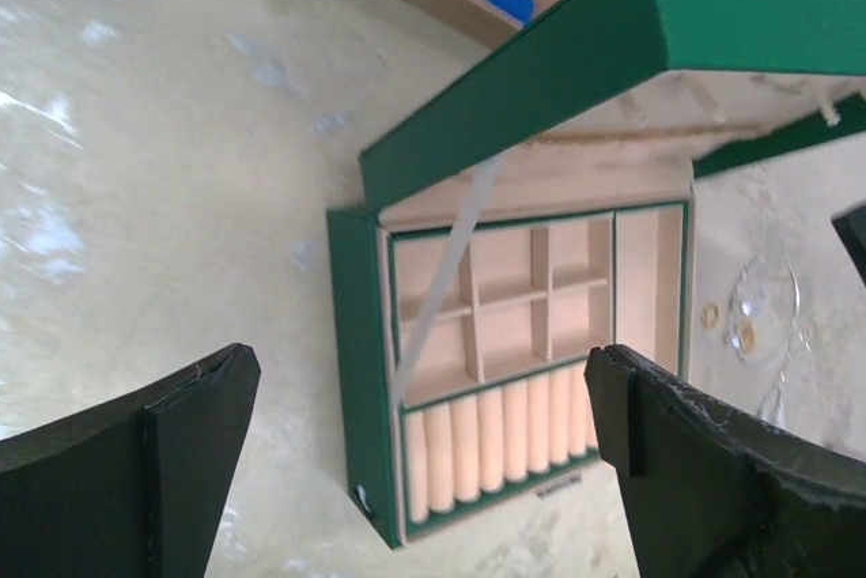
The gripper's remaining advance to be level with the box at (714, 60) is 39 millimeters.
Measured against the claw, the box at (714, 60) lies right.
